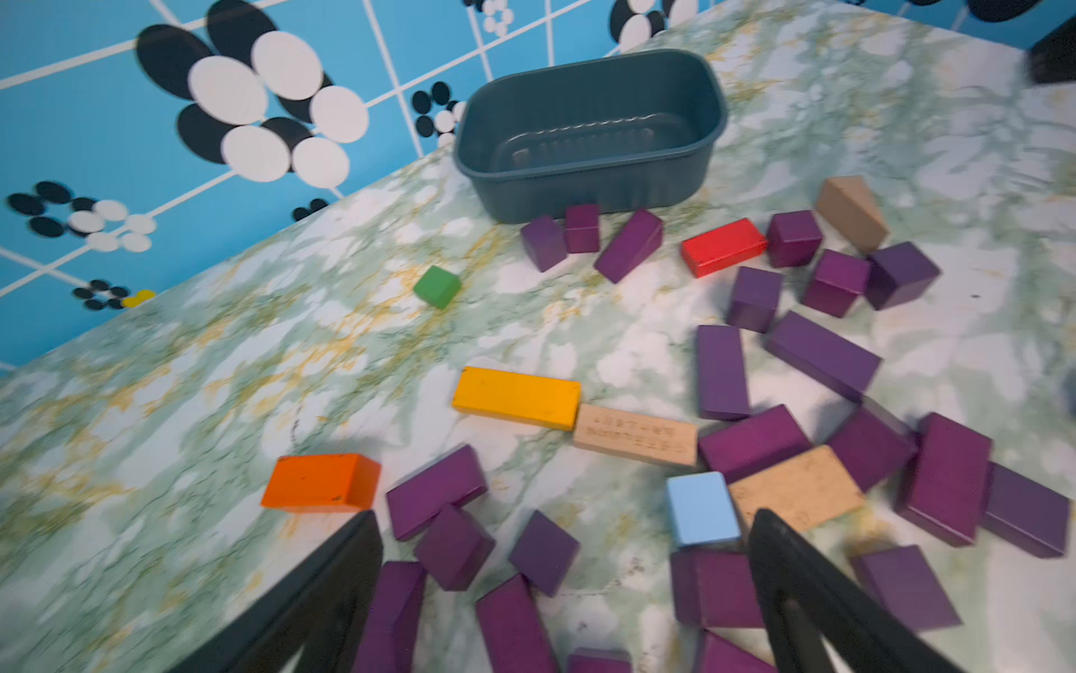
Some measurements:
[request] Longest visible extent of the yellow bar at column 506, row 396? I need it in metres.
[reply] 0.089 m
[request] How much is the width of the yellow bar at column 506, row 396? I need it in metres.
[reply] 0.031 m
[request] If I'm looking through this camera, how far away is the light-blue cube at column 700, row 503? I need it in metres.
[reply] 0.199 m
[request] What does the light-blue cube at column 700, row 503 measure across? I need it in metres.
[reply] 0.032 m
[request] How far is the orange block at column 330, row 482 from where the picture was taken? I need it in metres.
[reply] 0.237 m
